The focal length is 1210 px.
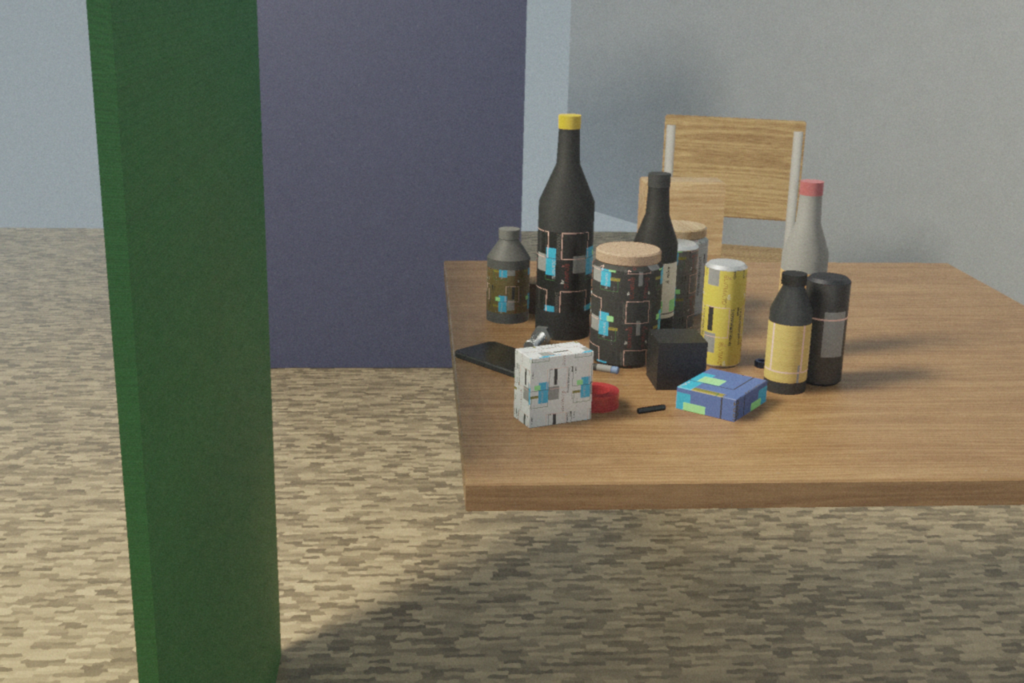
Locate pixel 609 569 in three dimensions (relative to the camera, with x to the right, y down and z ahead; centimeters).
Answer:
(21.4, 50.3, 266.7)

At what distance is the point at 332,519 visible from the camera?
9.447ft

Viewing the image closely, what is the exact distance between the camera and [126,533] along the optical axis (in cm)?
278.6

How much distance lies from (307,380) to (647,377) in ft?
8.130

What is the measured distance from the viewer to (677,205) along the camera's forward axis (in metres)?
2.946

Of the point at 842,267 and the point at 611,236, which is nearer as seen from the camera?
the point at 842,267

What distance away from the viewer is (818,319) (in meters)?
1.467

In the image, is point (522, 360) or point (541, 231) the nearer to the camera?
point (522, 360)

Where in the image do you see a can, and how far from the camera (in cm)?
(827,326), 146.6 cm

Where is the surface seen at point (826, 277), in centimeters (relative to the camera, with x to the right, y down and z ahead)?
(38.1, -7.7, 146.8)

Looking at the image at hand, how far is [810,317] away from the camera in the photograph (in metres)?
1.439

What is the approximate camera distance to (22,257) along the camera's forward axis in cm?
535.9

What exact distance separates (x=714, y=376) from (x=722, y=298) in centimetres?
13.1

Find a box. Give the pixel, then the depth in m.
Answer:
(722, 394), 1.372 m

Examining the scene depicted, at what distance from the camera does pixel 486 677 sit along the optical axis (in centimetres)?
225.1

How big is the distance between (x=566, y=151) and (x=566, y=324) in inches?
9.15

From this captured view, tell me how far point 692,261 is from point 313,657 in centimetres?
113.5

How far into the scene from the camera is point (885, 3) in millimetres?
4780

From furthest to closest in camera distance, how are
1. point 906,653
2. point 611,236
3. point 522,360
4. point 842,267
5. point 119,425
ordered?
1. point 611,236
2. point 906,653
3. point 842,267
4. point 522,360
5. point 119,425
